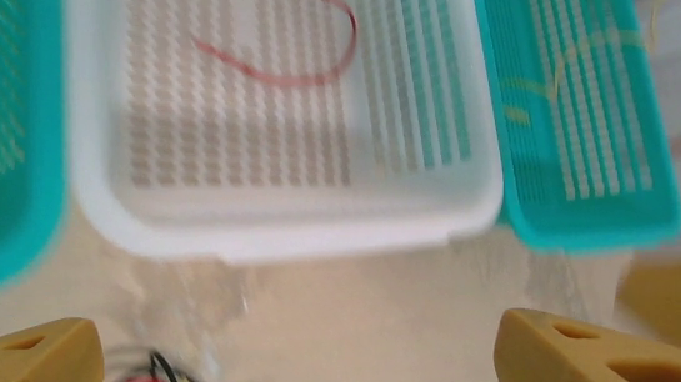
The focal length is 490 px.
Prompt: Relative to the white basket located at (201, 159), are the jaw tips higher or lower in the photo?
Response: lower

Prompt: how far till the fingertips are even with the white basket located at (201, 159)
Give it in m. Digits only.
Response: 0.217

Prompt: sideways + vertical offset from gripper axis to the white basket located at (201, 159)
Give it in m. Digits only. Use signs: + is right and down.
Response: -0.060, 0.070

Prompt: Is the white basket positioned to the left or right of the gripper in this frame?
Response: left

